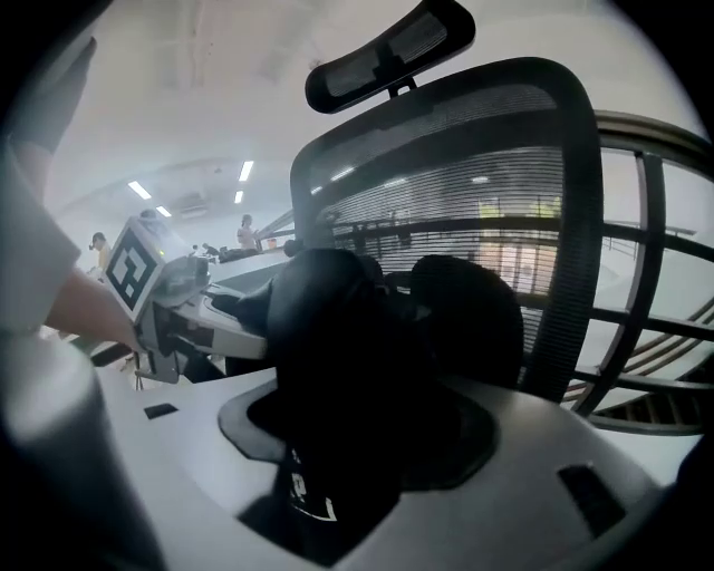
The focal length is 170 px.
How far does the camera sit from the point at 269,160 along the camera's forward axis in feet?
7.356

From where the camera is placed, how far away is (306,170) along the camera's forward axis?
13.48 inches

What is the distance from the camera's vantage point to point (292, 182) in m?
0.351

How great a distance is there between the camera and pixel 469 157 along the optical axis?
300 mm

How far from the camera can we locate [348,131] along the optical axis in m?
0.275

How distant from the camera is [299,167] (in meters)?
0.343

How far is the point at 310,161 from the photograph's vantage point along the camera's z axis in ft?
1.095

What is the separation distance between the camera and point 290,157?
2.449m
